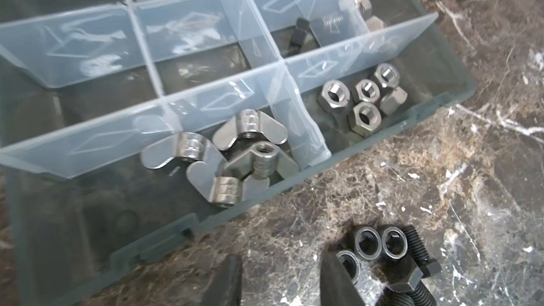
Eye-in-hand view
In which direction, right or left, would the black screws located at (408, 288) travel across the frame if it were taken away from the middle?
Right
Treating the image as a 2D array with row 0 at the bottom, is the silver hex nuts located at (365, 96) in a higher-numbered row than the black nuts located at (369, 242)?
Yes
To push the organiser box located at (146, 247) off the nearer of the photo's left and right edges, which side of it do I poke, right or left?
Right
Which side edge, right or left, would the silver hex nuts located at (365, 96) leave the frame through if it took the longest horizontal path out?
Left
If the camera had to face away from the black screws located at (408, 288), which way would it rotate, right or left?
Left
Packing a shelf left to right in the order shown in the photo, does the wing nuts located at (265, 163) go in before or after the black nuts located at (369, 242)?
Before
